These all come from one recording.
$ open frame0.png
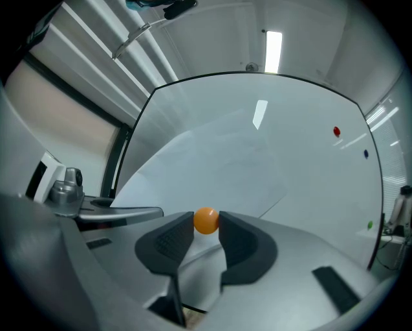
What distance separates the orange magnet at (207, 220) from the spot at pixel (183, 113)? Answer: ~12.9 inches
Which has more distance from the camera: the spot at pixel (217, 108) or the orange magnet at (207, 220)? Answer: The spot at pixel (217, 108)
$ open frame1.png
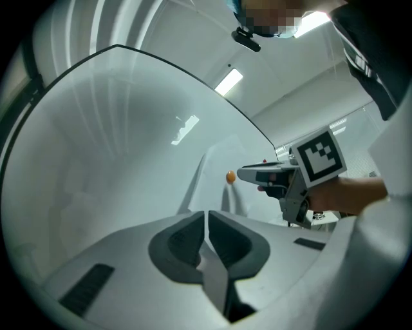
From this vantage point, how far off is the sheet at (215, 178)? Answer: ~8.6 inches
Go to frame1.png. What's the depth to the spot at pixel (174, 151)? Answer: ~7.0 inches
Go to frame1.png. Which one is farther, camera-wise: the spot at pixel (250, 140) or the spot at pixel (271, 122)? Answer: The spot at pixel (271, 122)
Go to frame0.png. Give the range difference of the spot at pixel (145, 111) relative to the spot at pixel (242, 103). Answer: ~5.0 inches
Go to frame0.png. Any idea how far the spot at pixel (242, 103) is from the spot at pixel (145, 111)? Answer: ~17.0 inches
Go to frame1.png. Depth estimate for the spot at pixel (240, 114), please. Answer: ~18.9 inches
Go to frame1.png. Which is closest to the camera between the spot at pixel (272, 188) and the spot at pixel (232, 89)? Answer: The spot at pixel (272, 188)
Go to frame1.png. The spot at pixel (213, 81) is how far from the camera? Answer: ~61.4 inches
